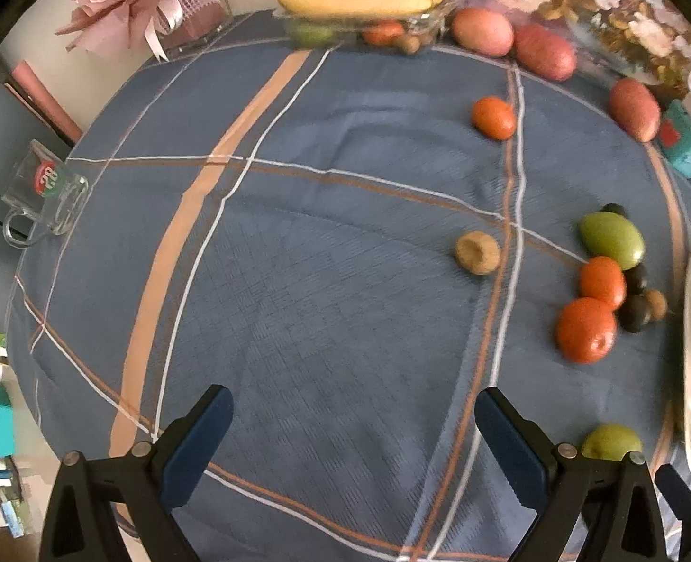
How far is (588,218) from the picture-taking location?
14.9 cm

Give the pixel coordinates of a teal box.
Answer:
[690, 149]

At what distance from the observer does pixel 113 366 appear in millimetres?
172

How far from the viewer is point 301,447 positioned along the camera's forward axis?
0.473 feet

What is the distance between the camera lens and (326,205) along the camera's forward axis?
0.188 metres

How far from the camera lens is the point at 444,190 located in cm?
18.2

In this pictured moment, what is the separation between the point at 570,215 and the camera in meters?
0.168

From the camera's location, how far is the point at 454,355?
0.151 meters

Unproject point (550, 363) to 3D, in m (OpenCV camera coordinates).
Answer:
(0.126, 0.048, 0.141)

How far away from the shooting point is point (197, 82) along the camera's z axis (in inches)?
10.75

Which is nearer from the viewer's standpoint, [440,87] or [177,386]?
[177,386]

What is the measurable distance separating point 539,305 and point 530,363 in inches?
1.48

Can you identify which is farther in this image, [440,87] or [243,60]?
[243,60]

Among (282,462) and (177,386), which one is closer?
(282,462)

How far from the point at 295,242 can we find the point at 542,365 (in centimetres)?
17.4

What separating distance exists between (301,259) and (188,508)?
0.641ft

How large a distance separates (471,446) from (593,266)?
135 millimetres

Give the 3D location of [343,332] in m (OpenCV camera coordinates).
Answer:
(-0.001, 0.029, 0.162)

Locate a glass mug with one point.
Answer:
(45, 192)

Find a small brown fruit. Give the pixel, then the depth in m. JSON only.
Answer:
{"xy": [476, 253], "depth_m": 0.151}
